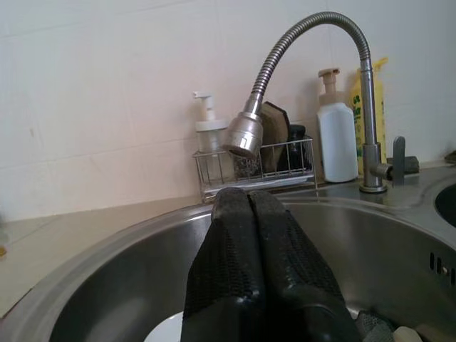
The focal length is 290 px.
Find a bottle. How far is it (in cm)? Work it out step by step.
Pixel: (336, 125)
Edge pixels: (330, 68), (342, 181)
Size in pixels = sqrt((342 - 330)^2 + (181 - 68)^2) = 114 px
Physical size: about 18.5 cm
Depth = focal length * physical size / size in pixels = 290 * 18.5 / 114 = 47.1 cm
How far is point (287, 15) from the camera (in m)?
0.502
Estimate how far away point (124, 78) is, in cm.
53.2
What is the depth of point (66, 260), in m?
0.360
